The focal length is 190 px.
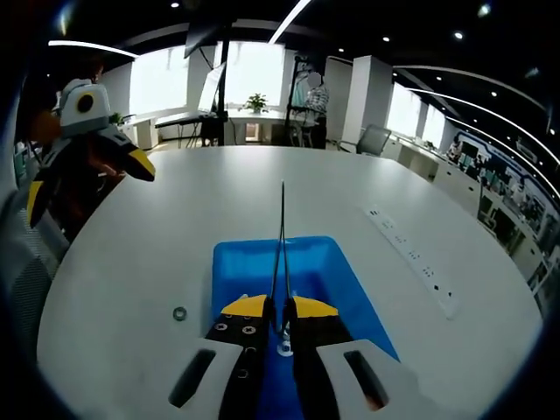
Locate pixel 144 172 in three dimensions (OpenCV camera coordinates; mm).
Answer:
(-142, -43, 152)

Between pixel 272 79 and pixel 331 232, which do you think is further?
pixel 272 79

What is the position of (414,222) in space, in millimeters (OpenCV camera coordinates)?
(300, 20, 337)

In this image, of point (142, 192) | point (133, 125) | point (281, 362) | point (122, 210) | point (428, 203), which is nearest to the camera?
point (281, 362)

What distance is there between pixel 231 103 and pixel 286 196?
13.222 feet

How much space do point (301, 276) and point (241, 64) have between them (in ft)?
14.419

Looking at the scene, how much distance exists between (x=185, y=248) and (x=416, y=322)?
312 millimetres

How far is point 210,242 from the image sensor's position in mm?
235

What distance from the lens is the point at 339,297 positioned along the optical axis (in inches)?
6.38

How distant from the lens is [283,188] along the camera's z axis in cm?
37.8

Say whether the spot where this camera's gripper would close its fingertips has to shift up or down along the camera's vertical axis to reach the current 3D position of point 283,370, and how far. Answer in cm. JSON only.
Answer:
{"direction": "down", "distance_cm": 6.9}

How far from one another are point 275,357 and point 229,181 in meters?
0.354

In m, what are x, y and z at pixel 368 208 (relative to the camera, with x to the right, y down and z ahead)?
(0.186, -0.011, 0.362)

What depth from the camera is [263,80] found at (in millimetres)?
3280

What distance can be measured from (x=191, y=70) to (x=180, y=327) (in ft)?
15.398

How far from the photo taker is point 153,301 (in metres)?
0.146

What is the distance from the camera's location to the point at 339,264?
171 millimetres

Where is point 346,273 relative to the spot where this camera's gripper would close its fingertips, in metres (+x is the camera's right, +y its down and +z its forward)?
(0.056, -0.006, 0.033)

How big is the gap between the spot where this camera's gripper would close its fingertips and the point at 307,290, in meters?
0.071

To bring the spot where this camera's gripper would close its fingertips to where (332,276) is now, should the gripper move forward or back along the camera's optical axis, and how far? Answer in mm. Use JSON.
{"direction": "forward", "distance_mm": 53}

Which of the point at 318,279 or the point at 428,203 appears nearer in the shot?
the point at 318,279

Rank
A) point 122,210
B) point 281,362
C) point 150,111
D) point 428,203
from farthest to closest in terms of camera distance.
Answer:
point 150,111
point 428,203
point 122,210
point 281,362

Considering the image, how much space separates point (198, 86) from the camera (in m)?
3.098

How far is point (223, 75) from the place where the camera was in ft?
1.982

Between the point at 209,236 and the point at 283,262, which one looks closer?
the point at 283,262

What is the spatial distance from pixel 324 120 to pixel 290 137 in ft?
1.765

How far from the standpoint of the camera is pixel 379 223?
31.8 centimetres
